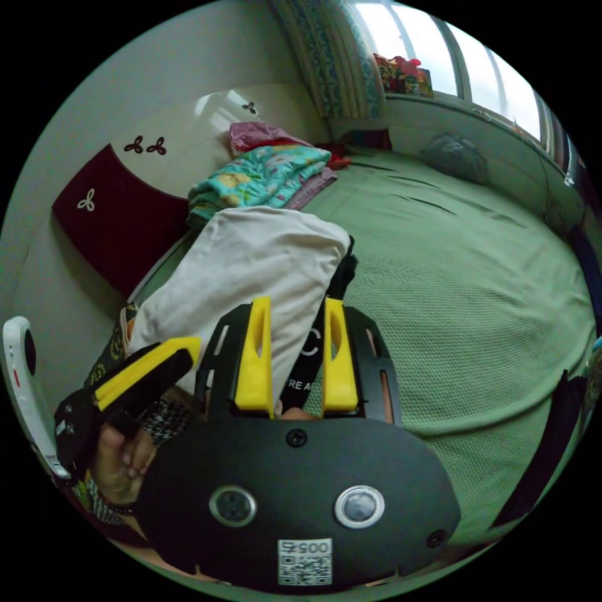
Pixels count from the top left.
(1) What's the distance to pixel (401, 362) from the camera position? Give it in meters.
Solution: 0.276 m
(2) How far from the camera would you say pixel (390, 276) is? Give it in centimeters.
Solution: 37.3 cm
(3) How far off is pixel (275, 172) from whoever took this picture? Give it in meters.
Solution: 0.499 m
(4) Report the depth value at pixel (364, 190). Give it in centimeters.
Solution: 62.4 cm
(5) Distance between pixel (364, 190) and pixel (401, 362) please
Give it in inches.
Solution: 27.0 in
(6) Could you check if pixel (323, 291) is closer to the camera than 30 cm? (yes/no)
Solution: Yes
